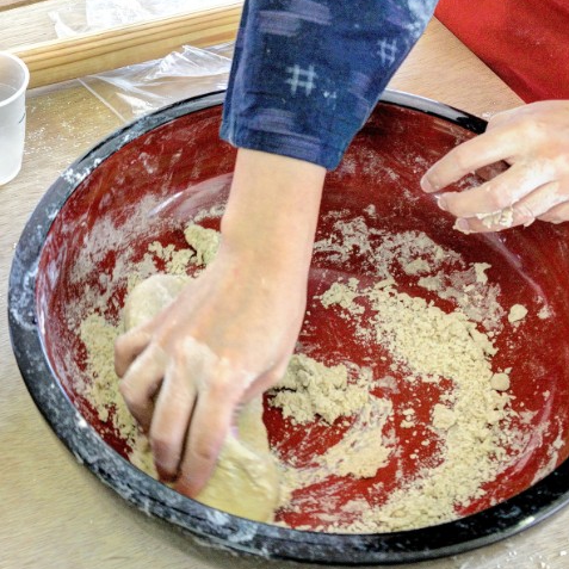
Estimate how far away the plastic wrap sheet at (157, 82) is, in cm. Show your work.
Edge pixels: (90, 91), (232, 46)
Real span: about 16.6 cm
Span in the image = sqrt((232 - 90)^2 + (91 - 46)^2) = 149 px
Focal length: about 990 px
Distance from the camera = focal length * real span / span in the image = 990 * 16.6 / 149 = 110.3 cm
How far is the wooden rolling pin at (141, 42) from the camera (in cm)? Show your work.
Edge pixels: (27, 68), (240, 19)
Real span: about 24.0 cm
Span in the image = sqrt((240 - 27)^2 + (68 - 19)^2) = 219 px
Distance from the camera = focal length * real span / span in the image = 990 * 24.0 / 219 = 108.5 cm
